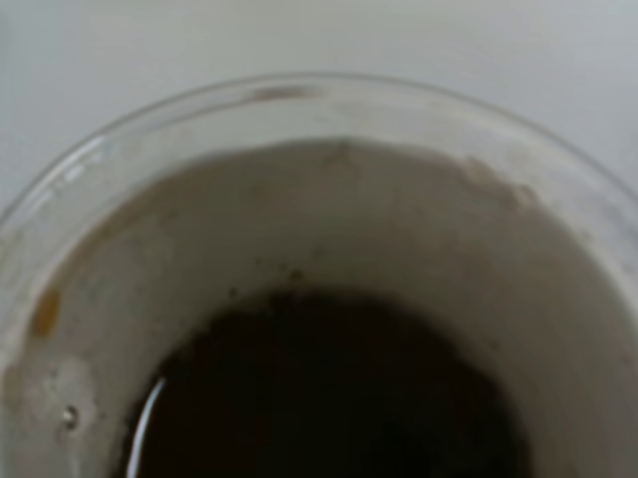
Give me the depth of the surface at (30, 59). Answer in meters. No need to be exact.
Roughly 0.24 m from the viewpoint.
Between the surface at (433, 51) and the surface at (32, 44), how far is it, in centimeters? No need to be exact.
It comes to 16 cm.
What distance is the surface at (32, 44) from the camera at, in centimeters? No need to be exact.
Close to 25 cm.
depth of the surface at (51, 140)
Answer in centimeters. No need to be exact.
About 20 cm.
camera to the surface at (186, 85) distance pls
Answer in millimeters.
Maybe 230 mm.
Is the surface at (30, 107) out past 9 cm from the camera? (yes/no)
yes
